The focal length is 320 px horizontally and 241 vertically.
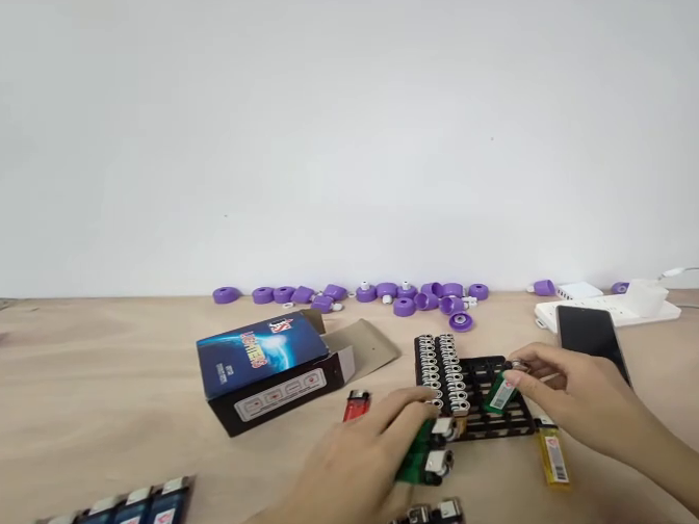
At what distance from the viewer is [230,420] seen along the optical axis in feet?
1.283

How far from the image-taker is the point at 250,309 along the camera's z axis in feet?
2.155

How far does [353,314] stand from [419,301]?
117 millimetres

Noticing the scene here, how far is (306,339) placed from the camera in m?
0.422

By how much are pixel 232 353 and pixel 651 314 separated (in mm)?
593

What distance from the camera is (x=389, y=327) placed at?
530 millimetres

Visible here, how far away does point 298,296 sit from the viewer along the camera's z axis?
0.641 metres

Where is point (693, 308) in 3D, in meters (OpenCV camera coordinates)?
(0.602, 0.116, 0.443)

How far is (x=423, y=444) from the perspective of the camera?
224 millimetres

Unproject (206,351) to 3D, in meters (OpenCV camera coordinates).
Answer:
(-0.154, 0.135, 0.442)

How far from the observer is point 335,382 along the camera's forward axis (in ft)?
1.392

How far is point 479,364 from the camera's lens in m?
0.415

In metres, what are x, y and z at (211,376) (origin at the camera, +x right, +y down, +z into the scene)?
(-0.132, 0.153, 0.395)

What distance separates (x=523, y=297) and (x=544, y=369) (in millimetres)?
311

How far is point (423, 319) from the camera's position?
1.768 feet

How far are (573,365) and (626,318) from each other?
12.98 inches
